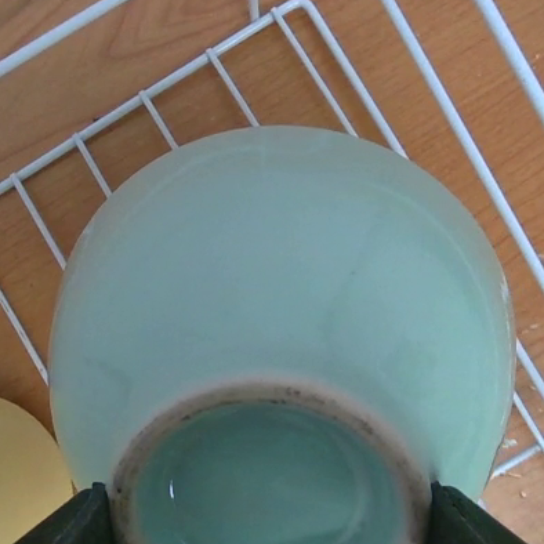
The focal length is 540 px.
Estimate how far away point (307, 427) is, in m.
0.10
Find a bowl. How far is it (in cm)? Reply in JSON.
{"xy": [276, 308], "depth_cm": 9.4}
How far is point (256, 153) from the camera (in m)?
0.11
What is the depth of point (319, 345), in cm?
9.2
